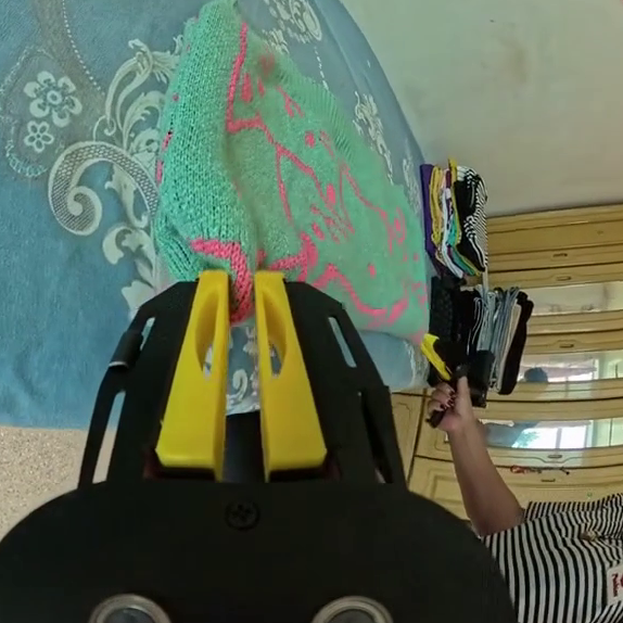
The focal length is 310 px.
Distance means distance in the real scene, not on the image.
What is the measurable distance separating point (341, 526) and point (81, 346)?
7.50 inches

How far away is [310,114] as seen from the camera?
0.39m

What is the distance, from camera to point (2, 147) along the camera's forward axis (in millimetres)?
101

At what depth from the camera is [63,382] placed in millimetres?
149

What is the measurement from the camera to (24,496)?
1.567 ft

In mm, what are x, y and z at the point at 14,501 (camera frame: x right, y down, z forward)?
(-731, 546, 450)

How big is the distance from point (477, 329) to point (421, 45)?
112.4 centimetres

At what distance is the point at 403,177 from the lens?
3.321 feet

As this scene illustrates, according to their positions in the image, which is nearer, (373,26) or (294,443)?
(294,443)

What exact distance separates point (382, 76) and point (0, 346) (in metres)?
1.30

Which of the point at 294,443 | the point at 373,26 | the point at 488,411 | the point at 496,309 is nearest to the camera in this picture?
the point at 294,443

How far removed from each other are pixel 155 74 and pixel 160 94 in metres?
0.02

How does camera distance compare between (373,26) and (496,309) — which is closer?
(373,26)

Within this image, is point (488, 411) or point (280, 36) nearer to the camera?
point (280, 36)

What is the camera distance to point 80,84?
0.460 ft

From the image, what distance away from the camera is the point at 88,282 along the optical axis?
165 mm

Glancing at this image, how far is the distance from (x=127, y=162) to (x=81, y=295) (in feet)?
0.36

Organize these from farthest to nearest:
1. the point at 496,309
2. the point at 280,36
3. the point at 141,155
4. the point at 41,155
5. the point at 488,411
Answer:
the point at 488,411 → the point at 496,309 → the point at 280,36 → the point at 141,155 → the point at 41,155

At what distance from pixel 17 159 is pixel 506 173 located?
83.44 inches

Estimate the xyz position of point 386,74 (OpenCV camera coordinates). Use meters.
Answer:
(0.355, -0.920, 0.990)

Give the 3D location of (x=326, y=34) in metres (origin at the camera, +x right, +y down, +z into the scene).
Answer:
(0.076, -0.650, 0.546)

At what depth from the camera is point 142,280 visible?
0.20 m

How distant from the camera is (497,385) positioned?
117.4 centimetres
